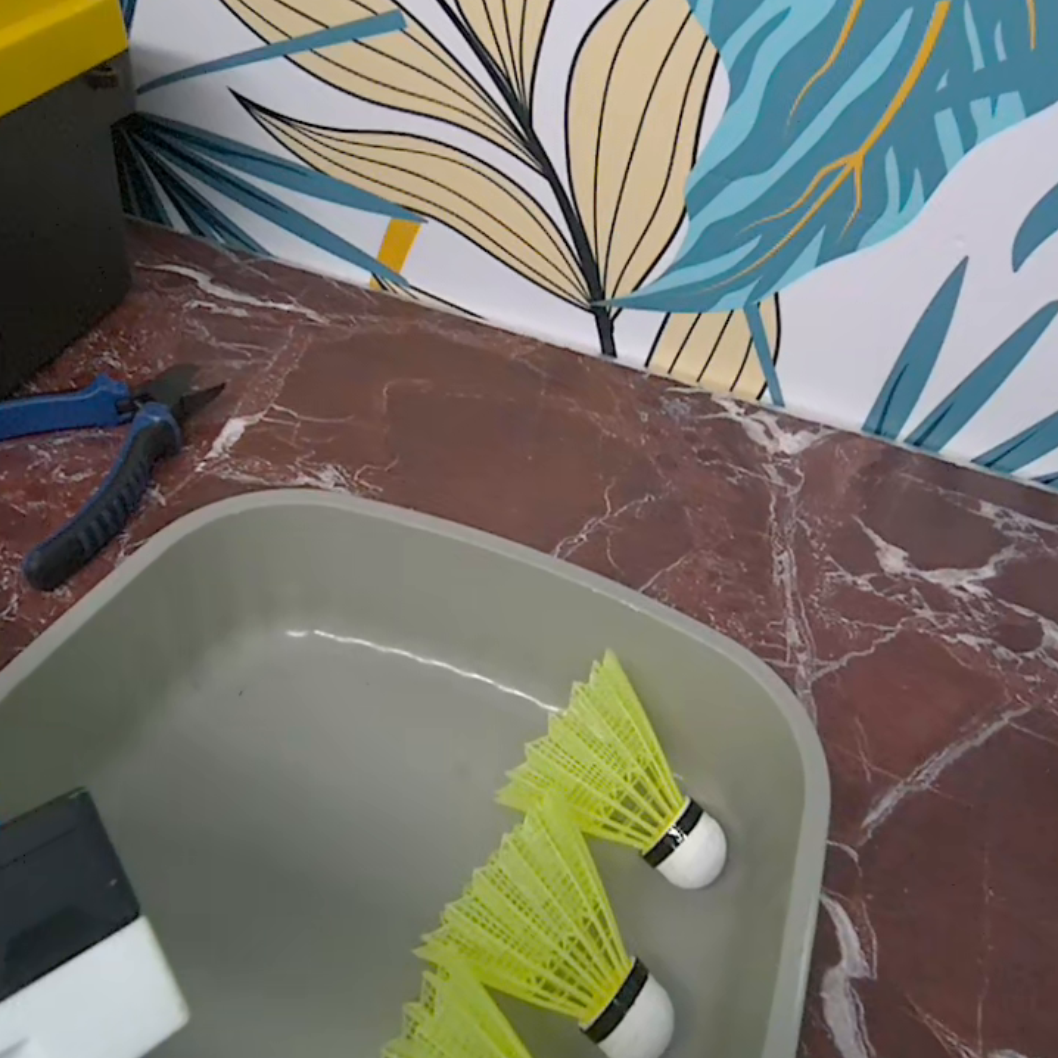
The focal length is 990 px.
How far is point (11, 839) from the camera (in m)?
0.172
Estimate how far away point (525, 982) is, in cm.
29.9
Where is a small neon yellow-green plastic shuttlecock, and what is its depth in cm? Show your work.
Location: (588, 772)
Opposite edges: (551, 724), (722, 830)
Apparent size = sqrt((722 - 551)^2 + (830 - 724)^2) = 201 px
Physical size ≈ 7.0 cm
Distance from the camera = focal length * physical size / apparent size = 990 * 7.0 / 201 = 34.5 cm
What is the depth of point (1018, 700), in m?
0.448
